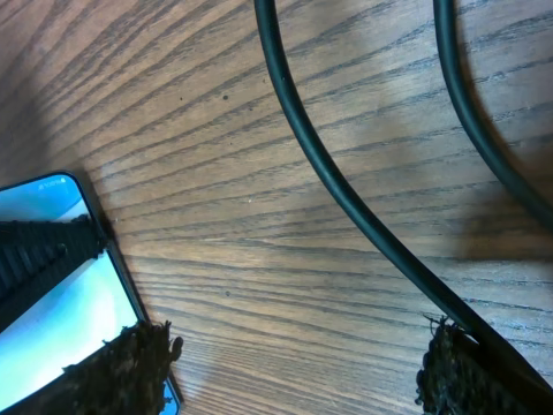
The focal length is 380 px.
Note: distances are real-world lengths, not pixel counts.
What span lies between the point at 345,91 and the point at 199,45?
0.059 metres

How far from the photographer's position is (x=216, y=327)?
19.0cm

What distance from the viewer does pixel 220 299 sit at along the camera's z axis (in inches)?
7.07

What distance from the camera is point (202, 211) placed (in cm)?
16.6

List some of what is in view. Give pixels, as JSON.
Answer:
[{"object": "cable", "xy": [328, 173]}]

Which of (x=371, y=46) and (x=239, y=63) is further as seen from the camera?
(x=239, y=63)

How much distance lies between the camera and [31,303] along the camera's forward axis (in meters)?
0.179

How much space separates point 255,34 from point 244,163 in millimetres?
45

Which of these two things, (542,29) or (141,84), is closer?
(542,29)

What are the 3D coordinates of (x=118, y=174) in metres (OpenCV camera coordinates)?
(-0.078, -0.016, 0.190)

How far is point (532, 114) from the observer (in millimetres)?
88

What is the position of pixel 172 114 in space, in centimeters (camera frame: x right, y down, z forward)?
(-4.2, -3.8, 15.6)

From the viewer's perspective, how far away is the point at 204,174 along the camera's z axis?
15.7cm

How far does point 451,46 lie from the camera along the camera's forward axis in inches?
3.54

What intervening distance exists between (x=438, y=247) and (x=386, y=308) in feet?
0.104

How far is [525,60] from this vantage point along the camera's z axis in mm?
85

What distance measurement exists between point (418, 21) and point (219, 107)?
2.96 inches

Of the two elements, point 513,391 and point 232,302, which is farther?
point 232,302
